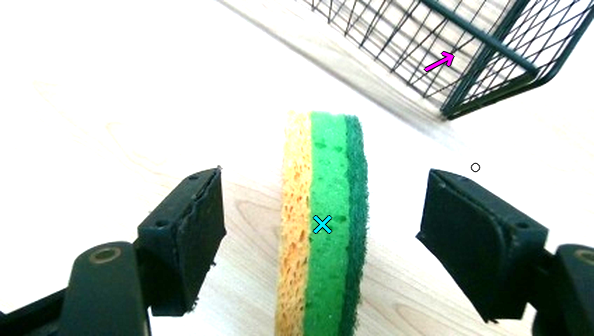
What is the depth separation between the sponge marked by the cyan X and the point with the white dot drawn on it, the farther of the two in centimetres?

~10.2 cm

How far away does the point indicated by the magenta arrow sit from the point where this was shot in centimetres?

~19.6 cm

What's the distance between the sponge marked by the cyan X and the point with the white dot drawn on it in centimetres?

~14.8 cm

